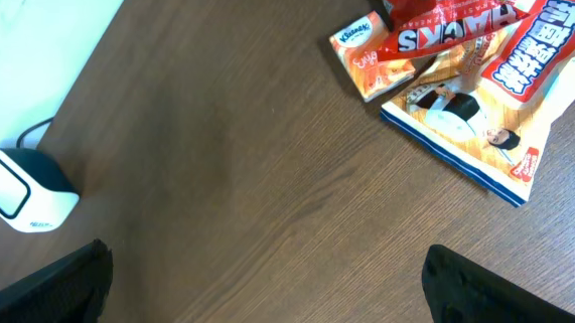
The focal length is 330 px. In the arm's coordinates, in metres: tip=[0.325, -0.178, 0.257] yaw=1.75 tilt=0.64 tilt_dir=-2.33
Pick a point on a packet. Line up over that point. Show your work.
Packet: pixel (375, 75)
Going straight down, the gripper lands at: (370, 192)
Error right in the picture ≈ 0.010 m
Error up in the picture ≈ 0.113 m
Picture right, in the arm's axes = (cos(yaw), sin(yaw)) = (cos(1.75), sin(1.75)) = (-0.178, 0.984)
Picture up, in the arm's axes = (-sin(yaw), cos(yaw)) = (-0.984, -0.178)
Move = error right · picture right + error up · picture up = 0.010 · (-0.178, 0.984) + 0.113 · (-0.984, -0.178) = (-0.113, -0.010) m
Target = tip + move = (0.325, -0.178) + (-0.113, -0.010) = (0.212, -0.188) m
Distance to move = √((-0.113)² + (-0.010)²) = 0.113 m
Lined up before moving (within 0.02 m)? 0.113 ≥ 0.02, so no
